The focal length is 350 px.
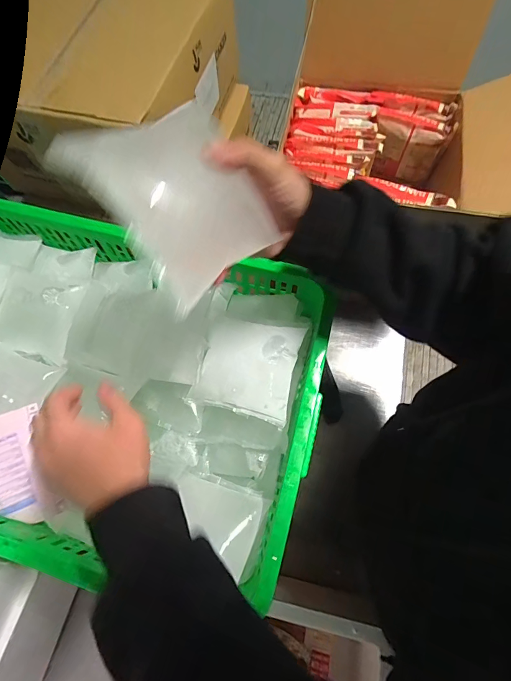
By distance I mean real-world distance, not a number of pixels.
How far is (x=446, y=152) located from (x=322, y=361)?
637 millimetres

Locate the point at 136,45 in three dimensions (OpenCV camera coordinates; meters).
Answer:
(-0.184, -0.457, 0.545)

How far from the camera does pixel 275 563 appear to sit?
35.1cm

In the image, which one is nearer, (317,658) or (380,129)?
(317,658)

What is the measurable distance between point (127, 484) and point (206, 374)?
7.03 inches

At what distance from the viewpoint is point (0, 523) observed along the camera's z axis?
1.285ft

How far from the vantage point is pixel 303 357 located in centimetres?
52.4

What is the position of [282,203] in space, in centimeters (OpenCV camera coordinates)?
(2.2, -11.2, 28.7)

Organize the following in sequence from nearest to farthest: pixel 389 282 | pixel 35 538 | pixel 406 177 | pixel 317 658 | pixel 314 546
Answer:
1. pixel 389 282
2. pixel 35 538
3. pixel 317 658
4. pixel 314 546
5. pixel 406 177

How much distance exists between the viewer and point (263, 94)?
7.113ft

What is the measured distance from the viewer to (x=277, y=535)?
36.1cm

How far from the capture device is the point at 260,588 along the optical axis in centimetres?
34.0

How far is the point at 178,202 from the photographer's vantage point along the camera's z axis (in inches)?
9.80

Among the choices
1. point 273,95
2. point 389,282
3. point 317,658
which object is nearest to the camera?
point 389,282

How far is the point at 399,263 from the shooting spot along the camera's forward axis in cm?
32.7

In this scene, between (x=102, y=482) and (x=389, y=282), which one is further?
(x=389, y=282)

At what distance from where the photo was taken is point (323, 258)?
335 mm

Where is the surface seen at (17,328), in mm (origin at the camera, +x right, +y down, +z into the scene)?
(-333, -17, 492)

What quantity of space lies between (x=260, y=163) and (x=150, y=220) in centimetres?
9.1

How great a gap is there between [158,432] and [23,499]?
16.4 centimetres

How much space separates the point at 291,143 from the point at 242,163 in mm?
527

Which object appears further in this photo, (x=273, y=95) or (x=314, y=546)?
(x=273, y=95)

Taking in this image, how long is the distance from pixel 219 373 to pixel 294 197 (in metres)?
0.23
